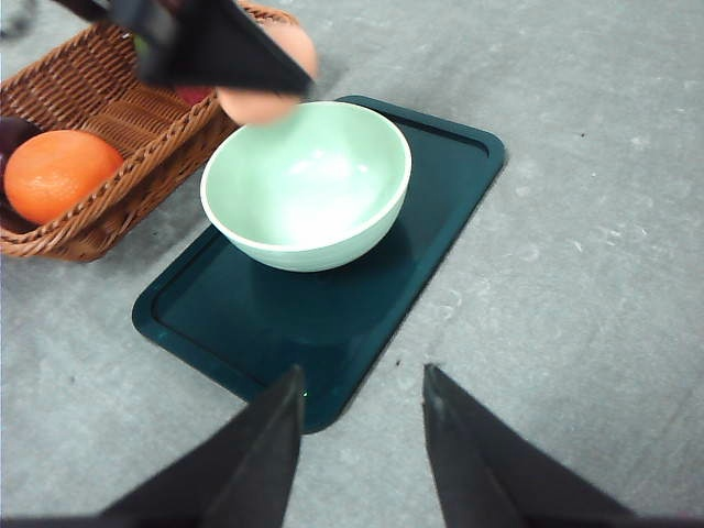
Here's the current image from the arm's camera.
The vector from the spot at pixel 125,201 to the bowl at 306,182 has a length of 5.1 in.
The vector from the spot at pixel 308,125 to the spot at pixel 37,441 has a length of 10.3 in.
The vector from the spot at pixel 285,158 to the spot at pixel 80,326 has a length of 7.1 in.
The vector from the spot at pixel 311,482 to the spot at pixel 464,366 has a length of 4.2 in.
From the viewpoint of this photo, the bowl at 306,182 is 14.5 in away.
The spot at pixel 308,125 lies at roughly 14.1 in from the camera.
